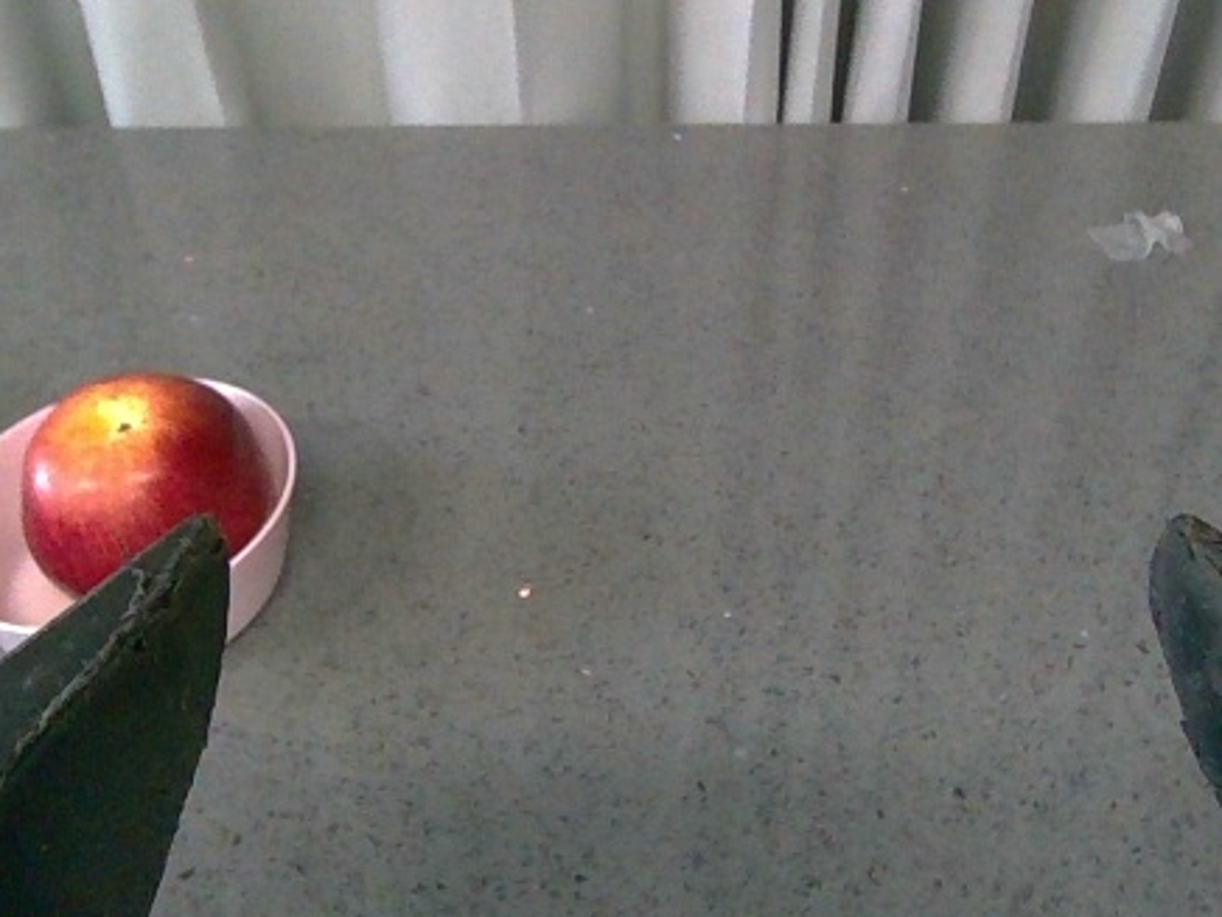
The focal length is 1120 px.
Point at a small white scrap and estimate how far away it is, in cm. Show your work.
Location: (1130, 239)
Edge pixels: (1091, 235), (1184, 235)
Apparent span = 1184 - 1091 = 93 px
True span ≈ 5.0 cm
Distance from the camera = focal length · true span / apparent span = 1120 · 5.0 / 93 = 60.2 cm
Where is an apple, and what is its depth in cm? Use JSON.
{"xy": [138, 452], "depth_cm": 34.6}
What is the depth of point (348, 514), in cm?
42.1
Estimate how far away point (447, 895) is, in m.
0.30
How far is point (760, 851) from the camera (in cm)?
31.1
